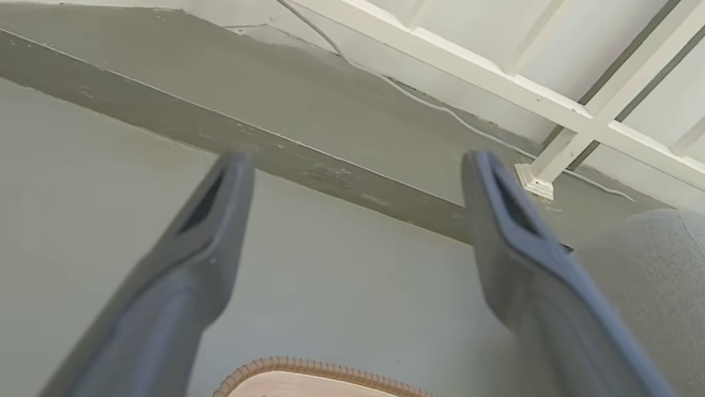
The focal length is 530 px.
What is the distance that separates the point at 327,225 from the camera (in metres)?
0.781

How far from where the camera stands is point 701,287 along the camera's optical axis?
1.823 ft

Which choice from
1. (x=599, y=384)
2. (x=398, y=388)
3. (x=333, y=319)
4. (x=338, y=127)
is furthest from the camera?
(x=338, y=127)

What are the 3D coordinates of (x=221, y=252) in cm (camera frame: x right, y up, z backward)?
(-2.2, -0.9, -8.9)

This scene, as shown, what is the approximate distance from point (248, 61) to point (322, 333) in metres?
0.456

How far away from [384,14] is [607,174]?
708mm

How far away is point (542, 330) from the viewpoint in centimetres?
7.5

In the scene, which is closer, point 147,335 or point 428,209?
point 147,335

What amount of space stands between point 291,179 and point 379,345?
0.895 ft

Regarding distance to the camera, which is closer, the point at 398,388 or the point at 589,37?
the point at 398,388

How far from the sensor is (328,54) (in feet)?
3.267

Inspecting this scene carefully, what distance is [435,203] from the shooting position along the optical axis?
2.798ft

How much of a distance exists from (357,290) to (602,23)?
0.653 meters

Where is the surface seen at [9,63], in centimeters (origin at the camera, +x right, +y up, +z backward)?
(-45.2, 17.6, -65.7)

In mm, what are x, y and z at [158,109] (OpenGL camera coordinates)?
(-269, 123, -715)

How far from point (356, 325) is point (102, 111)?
450 mm

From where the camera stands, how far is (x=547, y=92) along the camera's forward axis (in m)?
0.887

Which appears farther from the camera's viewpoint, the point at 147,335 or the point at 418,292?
the point at 418,292

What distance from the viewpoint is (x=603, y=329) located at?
0.071 m

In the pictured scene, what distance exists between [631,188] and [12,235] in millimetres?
1205

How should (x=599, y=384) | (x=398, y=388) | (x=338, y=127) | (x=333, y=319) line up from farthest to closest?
(x=338, y=127) > (x=333, y=319) > (x=398, y=388) > (x=599, y=384)

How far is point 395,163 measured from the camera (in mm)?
846

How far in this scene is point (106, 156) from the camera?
2.198 feet
